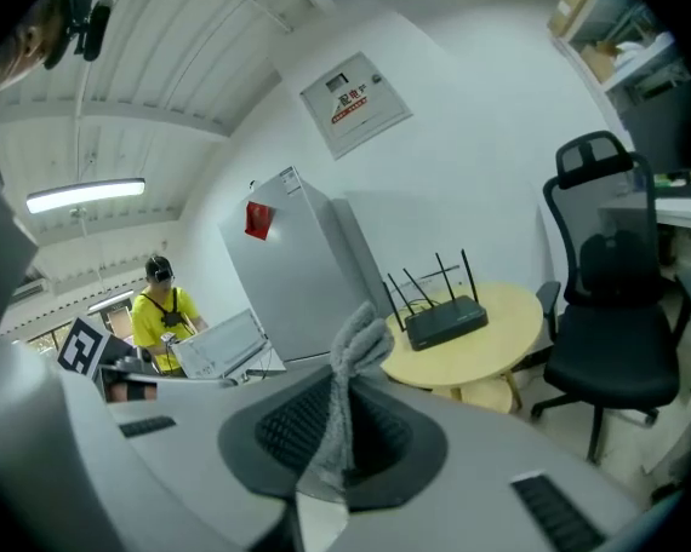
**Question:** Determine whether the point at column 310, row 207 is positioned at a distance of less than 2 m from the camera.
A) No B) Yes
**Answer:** B

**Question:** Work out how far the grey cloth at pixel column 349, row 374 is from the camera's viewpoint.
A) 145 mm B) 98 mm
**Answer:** B

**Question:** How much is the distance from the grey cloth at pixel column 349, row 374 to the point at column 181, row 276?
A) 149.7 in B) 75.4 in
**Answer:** A

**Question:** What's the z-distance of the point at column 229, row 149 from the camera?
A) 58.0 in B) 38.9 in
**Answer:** A

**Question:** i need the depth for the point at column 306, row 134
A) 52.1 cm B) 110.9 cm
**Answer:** B

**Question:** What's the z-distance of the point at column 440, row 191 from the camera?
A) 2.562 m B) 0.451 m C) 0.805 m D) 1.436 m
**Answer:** C

